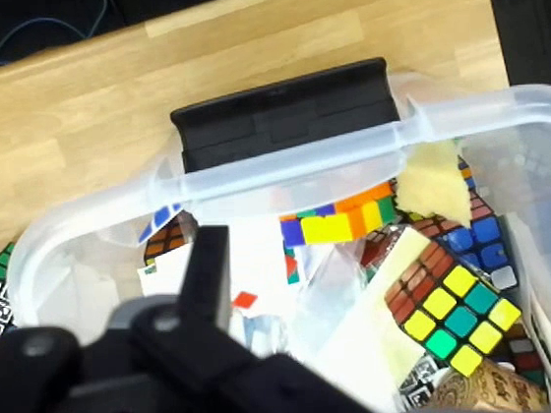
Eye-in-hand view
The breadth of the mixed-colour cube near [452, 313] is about 75 mm.
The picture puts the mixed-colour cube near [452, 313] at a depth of 442 mm.
